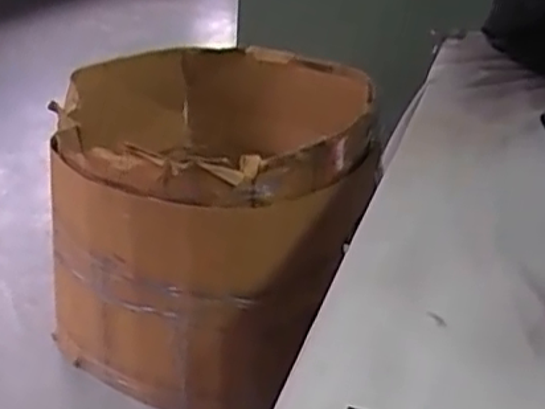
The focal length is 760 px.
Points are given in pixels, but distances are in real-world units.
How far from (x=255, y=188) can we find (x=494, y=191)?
1.758ft

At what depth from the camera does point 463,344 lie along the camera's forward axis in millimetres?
697

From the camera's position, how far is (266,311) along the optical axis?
151.8 centimetres

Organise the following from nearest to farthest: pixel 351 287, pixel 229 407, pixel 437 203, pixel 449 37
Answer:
pixel 351 287 < pixel 437 203 < pixel 229 407 < pixel 449 37

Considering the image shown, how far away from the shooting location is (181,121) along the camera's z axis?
229.0 cm

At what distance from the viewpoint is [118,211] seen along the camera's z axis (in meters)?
1.484

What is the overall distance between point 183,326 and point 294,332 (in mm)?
237

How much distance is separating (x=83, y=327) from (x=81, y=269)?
0.514ft

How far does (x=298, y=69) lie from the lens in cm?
202.6

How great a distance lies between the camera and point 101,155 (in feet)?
4.826

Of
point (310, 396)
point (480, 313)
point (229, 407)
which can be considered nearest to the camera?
point (310, 396)

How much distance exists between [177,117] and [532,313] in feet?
5.545

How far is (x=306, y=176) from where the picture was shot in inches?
59.04

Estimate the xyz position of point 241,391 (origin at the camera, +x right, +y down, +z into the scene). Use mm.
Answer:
(-66, 393, 1599)

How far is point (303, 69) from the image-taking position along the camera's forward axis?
2.009 metres

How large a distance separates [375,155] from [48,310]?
3.316 ft

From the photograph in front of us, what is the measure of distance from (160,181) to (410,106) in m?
0.477

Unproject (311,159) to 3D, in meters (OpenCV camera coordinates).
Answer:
(0.074, -0.087, 1.483)

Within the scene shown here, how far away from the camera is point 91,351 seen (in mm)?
1755

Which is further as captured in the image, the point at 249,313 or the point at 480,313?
the point at 249,313

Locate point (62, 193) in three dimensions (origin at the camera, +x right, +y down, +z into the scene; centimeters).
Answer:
(-46.4, -2.3, 164.9)

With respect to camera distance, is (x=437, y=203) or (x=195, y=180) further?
(x=195, y=180)

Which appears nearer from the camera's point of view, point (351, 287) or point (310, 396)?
point (310, 396)
